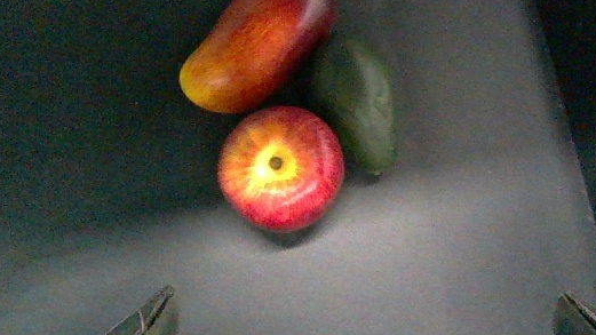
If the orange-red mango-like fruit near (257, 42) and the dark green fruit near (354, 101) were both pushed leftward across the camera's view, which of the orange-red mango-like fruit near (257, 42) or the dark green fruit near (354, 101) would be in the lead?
the orange-red mango-like fruit
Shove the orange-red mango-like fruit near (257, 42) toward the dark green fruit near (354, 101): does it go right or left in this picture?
right
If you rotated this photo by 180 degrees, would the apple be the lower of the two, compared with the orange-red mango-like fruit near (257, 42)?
no
